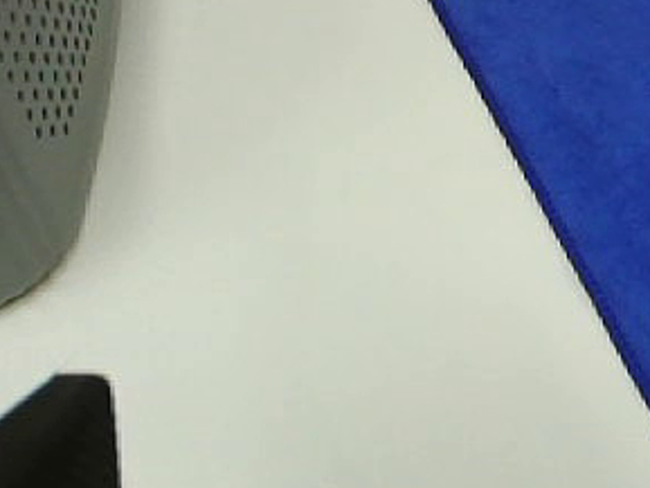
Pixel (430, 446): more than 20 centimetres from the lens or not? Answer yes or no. yes
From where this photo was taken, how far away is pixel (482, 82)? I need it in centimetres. 50.3 centimetres
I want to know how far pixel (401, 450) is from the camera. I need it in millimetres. 403 millimetres
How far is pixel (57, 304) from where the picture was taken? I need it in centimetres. 46.8 centimetres
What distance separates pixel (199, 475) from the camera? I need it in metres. 0.412 metres
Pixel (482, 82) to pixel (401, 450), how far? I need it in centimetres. 18.4 centimetres
